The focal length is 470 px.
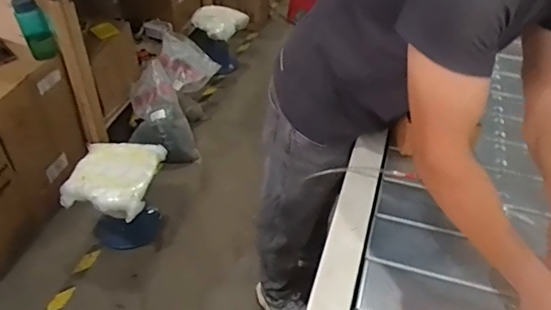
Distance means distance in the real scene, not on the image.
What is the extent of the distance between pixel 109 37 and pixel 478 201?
1.703 metres

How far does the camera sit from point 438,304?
740 mm

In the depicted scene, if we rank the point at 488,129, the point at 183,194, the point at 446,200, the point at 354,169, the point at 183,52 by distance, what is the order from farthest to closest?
the point at 183,52
the point at 183,194
the point at 488,129
the point at 354,169
the point at 446,200

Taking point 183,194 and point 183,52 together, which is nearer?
point 183,194

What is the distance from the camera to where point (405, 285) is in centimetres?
76.7

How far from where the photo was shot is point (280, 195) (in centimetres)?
108.4

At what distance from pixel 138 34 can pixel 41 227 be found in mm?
1255

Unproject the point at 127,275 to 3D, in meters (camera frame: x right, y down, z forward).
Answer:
(-0.510, 0.417, 1.626)

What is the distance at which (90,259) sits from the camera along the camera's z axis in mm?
1681

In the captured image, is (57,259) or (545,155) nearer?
(545,155)

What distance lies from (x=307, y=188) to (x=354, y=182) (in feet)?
0.439

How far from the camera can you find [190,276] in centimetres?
162.1

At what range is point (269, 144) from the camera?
3.528ft

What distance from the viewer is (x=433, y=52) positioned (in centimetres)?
63.5

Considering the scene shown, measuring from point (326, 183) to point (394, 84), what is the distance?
28.7 cm

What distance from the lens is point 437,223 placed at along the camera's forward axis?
860 mm

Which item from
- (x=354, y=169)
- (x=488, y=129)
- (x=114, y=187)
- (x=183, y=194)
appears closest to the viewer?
(x=354, y=169)

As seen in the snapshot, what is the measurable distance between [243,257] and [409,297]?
3.334 ft

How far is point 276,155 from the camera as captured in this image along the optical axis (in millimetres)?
1060

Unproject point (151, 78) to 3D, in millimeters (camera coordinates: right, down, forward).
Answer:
(-539, -332, 2045)

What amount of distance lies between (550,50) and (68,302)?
60.04 inches

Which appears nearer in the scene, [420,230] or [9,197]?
[420,230]

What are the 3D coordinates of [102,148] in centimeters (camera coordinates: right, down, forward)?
(-62.6, -2.4, 170.0)
